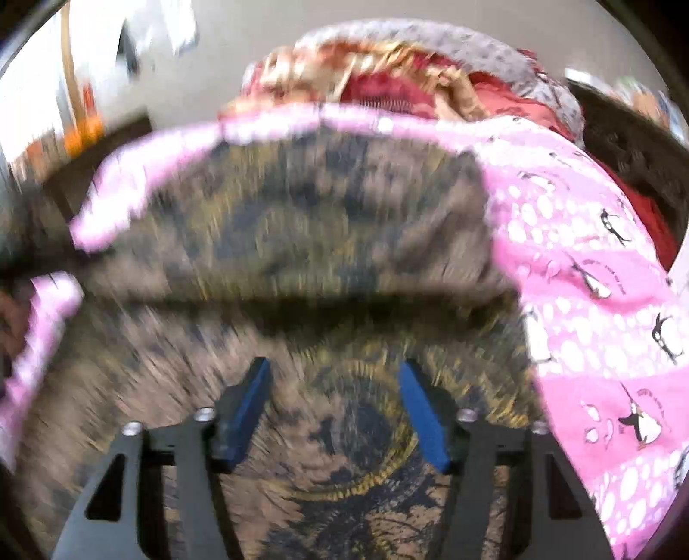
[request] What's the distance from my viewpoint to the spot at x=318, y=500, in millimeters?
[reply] 90 mm
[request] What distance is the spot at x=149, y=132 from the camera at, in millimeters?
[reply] 1197 mm
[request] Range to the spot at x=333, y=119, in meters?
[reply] 0.342 m
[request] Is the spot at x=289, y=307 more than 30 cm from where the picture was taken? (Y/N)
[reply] N
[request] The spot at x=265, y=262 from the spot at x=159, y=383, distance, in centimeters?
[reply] 10.5 cm
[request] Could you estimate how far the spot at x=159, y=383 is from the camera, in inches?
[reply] 4.9 in
